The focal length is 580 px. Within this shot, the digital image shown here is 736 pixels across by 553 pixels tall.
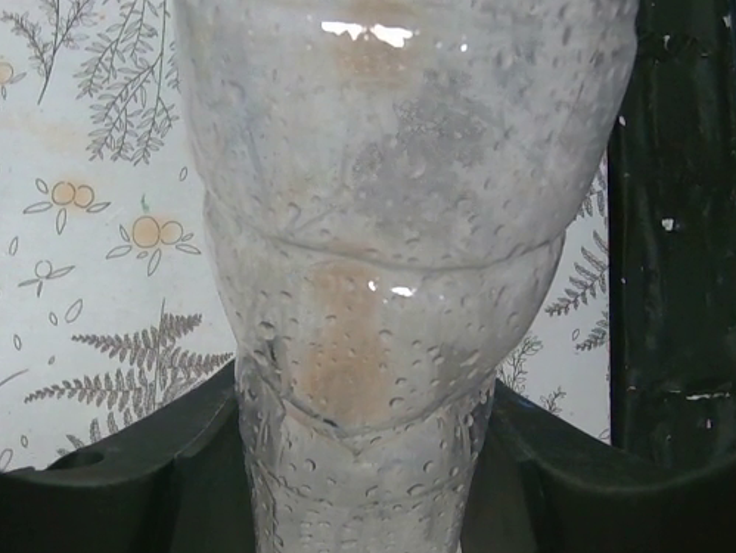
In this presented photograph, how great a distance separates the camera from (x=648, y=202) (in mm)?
264

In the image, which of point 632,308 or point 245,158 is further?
point 632,308

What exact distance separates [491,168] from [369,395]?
0.034 m

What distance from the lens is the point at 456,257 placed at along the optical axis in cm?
7.0

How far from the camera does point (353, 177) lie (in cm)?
6.3

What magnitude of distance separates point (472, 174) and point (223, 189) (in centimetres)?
2.9

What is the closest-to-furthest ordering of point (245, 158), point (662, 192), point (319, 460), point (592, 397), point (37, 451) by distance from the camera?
point (245, 158)
point (319, 460)
point (37, 451)
point (592, 397)
point (662, 192)

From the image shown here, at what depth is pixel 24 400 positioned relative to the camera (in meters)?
0.216

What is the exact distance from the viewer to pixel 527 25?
6.1 cm

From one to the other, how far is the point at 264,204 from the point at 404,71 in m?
0.021

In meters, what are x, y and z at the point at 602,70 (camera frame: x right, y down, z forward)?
(0.028, -0.024, 0.068)

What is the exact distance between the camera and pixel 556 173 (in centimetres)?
7.0

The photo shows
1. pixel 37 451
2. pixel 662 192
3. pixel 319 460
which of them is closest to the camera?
pixel 319 460

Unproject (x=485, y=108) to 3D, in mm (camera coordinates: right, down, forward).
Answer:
(13, -18, 63)

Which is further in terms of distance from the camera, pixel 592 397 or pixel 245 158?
pixel 592 397

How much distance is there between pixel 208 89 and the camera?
0.064 meters

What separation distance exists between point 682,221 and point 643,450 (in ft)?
0.343

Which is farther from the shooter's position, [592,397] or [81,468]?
[592,397]

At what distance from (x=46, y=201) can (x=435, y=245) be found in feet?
0.700

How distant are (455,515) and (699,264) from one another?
215 millimetres

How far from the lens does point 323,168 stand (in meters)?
0.063

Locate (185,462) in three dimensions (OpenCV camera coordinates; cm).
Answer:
(-2.3, 2.3, 7.2)

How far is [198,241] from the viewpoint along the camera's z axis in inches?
9.21
